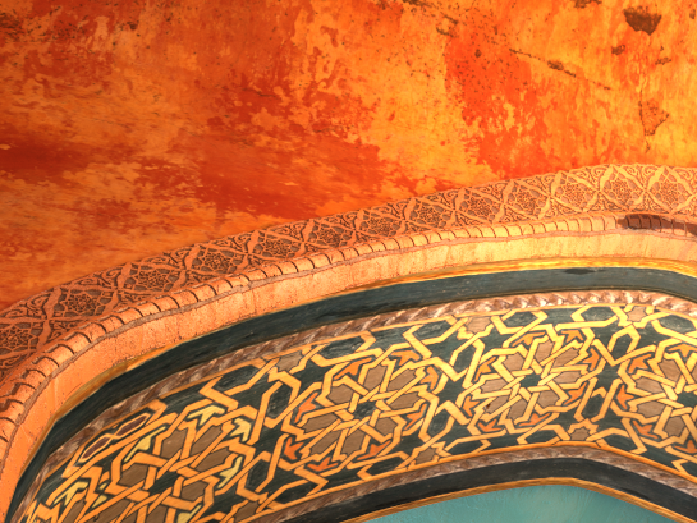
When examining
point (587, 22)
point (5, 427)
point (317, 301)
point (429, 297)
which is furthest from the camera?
point (587, 22)

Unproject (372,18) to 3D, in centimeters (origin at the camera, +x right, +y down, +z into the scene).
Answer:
(8, -85, 389)

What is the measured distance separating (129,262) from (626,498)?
7.82ft

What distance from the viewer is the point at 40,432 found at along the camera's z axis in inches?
95.6

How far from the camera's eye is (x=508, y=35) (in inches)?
156

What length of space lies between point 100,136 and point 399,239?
935 mm

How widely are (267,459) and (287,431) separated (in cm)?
11

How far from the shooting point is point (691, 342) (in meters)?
3.93

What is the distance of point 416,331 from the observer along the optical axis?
3.49 metres

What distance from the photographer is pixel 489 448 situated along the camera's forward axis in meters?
4.07

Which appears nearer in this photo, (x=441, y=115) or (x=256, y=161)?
(x=256, y=161)

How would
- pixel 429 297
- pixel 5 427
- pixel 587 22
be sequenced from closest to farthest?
pixel 5 427 < pixel 429 297 < pixel 587 22

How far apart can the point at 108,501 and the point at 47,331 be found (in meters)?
0.57

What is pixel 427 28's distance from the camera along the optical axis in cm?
391

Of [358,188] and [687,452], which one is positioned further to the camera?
[687,452]

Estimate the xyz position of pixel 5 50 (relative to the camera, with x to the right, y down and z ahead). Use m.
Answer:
(-0.99, -0.63, 3.57)

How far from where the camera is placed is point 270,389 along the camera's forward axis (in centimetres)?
325

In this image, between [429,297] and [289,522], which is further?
[289,522]

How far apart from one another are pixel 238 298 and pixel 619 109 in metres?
1.80

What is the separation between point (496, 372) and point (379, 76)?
111 centimetres

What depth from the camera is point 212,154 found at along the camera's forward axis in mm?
3527

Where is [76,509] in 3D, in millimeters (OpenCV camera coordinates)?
(-624, 603, 2878)

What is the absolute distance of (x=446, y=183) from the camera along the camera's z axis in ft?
12.1
